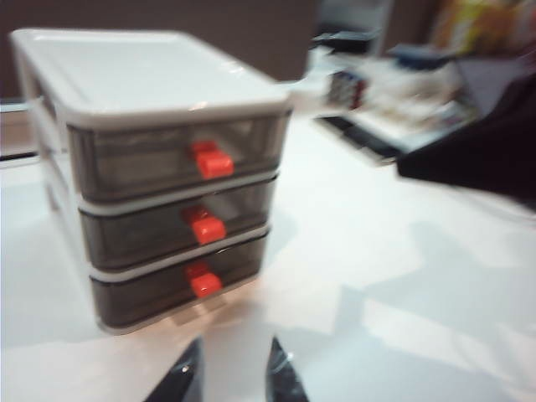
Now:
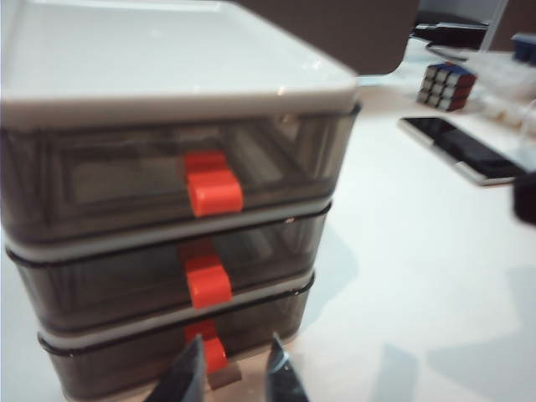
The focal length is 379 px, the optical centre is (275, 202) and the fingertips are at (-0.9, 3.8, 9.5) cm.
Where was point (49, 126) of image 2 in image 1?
[118, 128]
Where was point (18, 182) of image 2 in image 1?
[94, 163]
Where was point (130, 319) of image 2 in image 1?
[154, 258]
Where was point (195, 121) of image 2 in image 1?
[198, 122]
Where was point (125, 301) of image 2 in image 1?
[151, 246]
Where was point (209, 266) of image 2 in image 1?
[208, 217]
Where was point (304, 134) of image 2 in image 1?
[256, 130]
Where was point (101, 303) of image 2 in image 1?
[135, 247]
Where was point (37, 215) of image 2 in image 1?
[102, 184]
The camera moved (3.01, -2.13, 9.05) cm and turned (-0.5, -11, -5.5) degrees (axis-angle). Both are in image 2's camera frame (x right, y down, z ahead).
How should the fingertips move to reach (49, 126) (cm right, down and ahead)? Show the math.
In image 1: (118, 128)
Lens distortion: small
Corrected for the turn = (118, 128) rotated by (0.5, 11, 5.5) degrees = (205, 118)
Disparity in x = 205 − 49 = 156 px
Pixels from centre = 205 − 275 = -70 px
Depth = (focal length × move right − pixels from centre × move ahead) ÷ disparity = (379 × 3.01 − (-70) × 9.05) ÷ 156 = (1140.79 − (-633.5)) ÷ 156 = 1774.29 ÷ 156 = 11.4 cm
Right of the camera = (x − centre x) × depth ÷ focal length = (49 − 275) × 11.4 ÷ 379 = -6.8 cm
Down from the camera = (y − centre y) × depth ÷ focal length = (126 − 202) × 11.4 ÷ 379 = -2.3 cm
From the fingertips = (right, down, depth) − fingertips = (-6.8, -2.3, 11.4) − (-0.9, 3.8, 9.5) = (-5.9, -6.1, 1.9) cm
Would the fingertips close on that exact spot? no
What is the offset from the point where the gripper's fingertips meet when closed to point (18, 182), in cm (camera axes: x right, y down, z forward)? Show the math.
In image 1: (94, 163)
Lens distortion: small
Corrected for the turn = (94, 163) rotated by (0.5, 11, 5.5) degrees = (181, 150)
Disparity in x = 181 − 18 = 163 px
Pixels from centre = 181 − 275 = -94 px
Depth = (focal length × move right − pixels from centre × move ahead) ÷ disparity = (379 × 3.01 − (-94) × 9.05) ÷ 163 = (1140.79 − (-850.7)) ÷ 163 = 1991.49 ÷ 163 = 12.2 cm
Right of the camera = (x − centre x) × depth ÷ focal length = (18 − 275) × 12.2 ÷ 379 = -8.3 cm
Down from the camera = (y − centre y) × depth ÷ focal length = (182 − 202) × 12.2 ÷ 379 = -0.6 cm
From the fingertips = (right, down, depth) − fingertips = (-8.3, -0.6, 12.2) − (-0.9, 3.8, 9.5) = (-7.4, -4.4, 2.7) cm
Would the fingertips close on that exact spot? no
